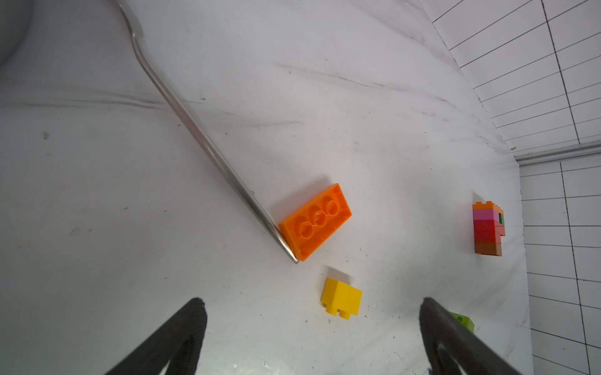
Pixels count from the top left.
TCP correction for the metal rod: Left 7.3 centimetres; up 5.9 centimetres.
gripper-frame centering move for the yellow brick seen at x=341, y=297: Right 2.5 centimetres; down 6.4 centimetres.
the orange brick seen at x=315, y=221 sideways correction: Right 0.4 centimetres.
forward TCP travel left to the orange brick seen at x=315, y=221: 7.8 centimetres.
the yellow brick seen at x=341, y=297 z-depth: 17.2 centimetres.
